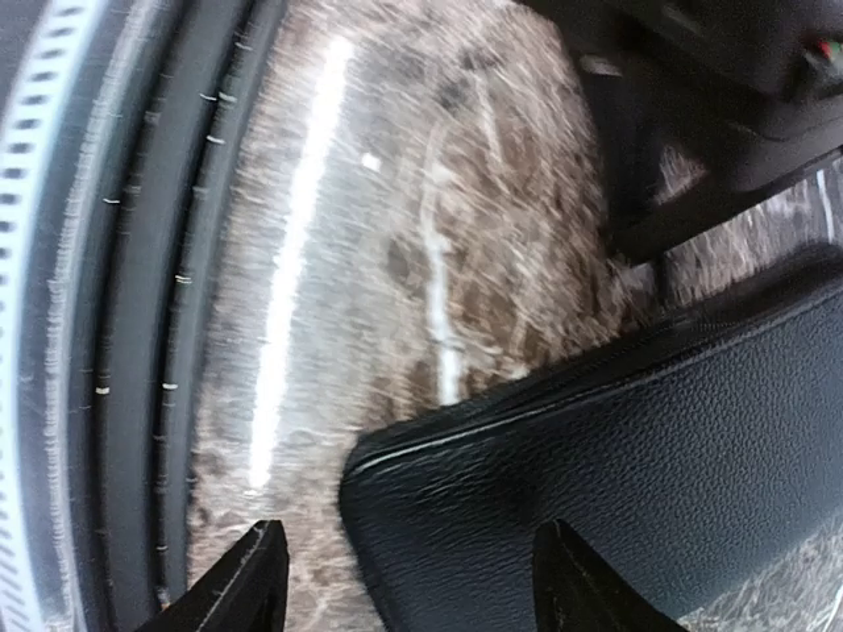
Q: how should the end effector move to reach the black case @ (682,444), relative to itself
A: right 84 mm, up 0 mm and forward 29 mm
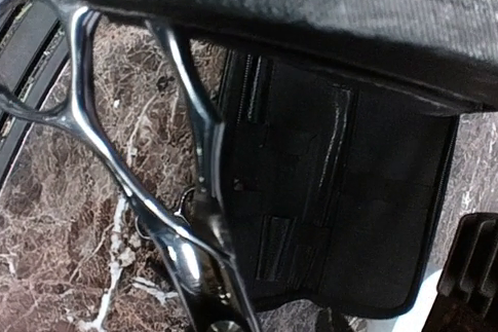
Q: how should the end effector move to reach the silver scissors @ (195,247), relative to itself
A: left 14 mm, up 41 mm and back 11 mm
